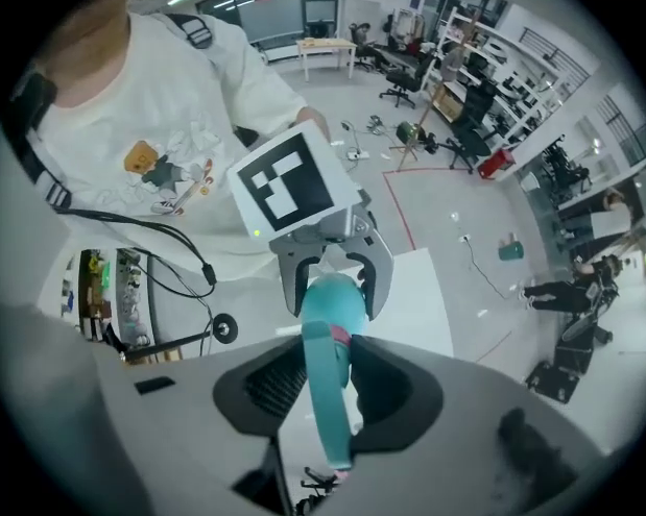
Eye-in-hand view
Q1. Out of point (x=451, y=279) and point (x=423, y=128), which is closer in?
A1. point (x=451, y=279)

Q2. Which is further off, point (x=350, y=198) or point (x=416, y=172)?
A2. point (x=416, y=172)

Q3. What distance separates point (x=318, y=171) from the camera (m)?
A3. ~0.09 meters

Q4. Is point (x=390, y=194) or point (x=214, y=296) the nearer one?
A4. point (x=214, y=296)

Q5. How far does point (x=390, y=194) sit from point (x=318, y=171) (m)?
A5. ~1.84 meters

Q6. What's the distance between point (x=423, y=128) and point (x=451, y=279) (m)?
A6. ~2.19 meters

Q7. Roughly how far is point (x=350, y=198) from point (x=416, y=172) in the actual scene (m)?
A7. ~2.25 meters

